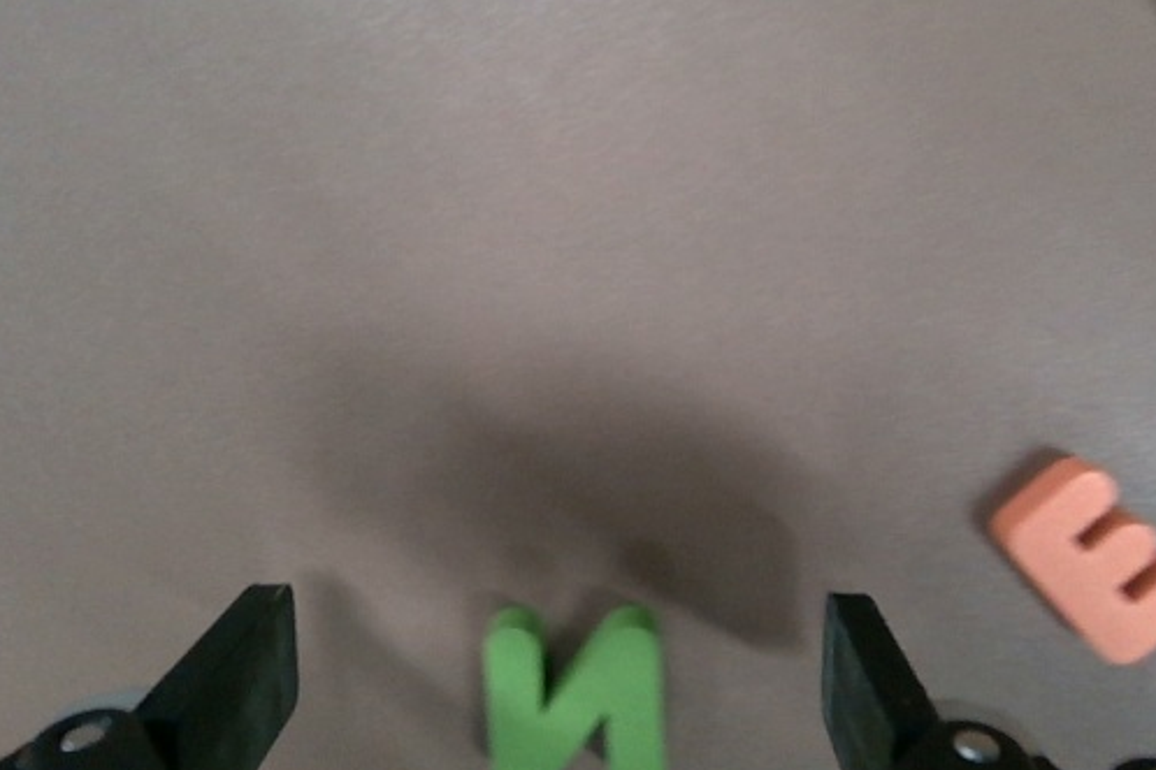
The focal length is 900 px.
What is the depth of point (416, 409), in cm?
15.8
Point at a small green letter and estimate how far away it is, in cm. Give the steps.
Location: (613, 680)
Endpoints: (486, 706), (663, 703)
Size in the image = √((663 − 486)² + (706 − 703)²) = 177 px
Real size ≈ 3.1 cm
Depth = focal length × real size / size in the image = 900 × 3.1 / 177 = 15.8 cm
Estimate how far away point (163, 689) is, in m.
0.117
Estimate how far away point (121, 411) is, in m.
0.161
